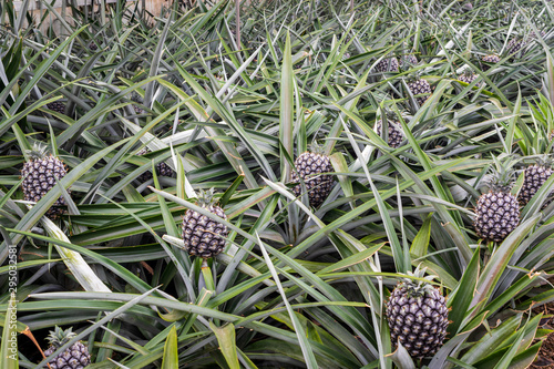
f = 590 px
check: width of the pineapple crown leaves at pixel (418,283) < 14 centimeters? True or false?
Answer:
True.
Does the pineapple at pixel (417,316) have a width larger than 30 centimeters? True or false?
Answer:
False.
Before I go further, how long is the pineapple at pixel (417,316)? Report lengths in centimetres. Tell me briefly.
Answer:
In real life, the pineapple at pixel (417,316) is about 19 centimeters long.
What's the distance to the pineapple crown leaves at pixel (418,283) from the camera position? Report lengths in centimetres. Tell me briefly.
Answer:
The camera sees the pineapple crown leaves at pixel (418,283) at a depth of 127 centimeters.
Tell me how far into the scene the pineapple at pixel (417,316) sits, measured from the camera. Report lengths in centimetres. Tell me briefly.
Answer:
The pineapple at pixel (417,316) is at a depth of 124 centimeters.
